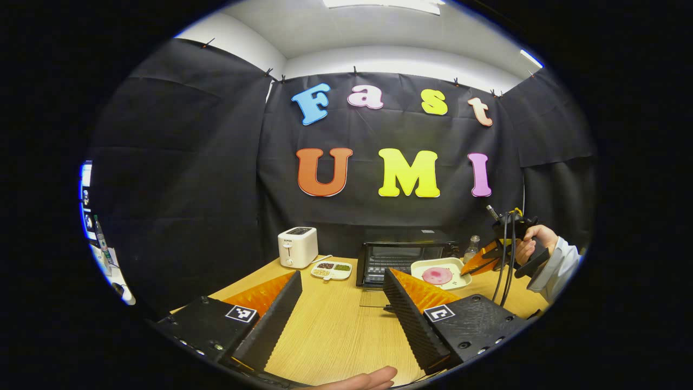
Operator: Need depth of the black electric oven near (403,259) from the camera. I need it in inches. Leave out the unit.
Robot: 24.9
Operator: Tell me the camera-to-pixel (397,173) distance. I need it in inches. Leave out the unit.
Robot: 33.6
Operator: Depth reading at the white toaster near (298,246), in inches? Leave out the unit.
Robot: 24.1
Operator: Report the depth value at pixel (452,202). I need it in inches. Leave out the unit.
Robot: 31.0
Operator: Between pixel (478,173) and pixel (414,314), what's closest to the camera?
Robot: pixel (414,314)
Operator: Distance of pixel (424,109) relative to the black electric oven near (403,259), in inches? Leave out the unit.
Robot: 37.8
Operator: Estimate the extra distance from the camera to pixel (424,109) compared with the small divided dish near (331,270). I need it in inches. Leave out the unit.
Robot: 9.3
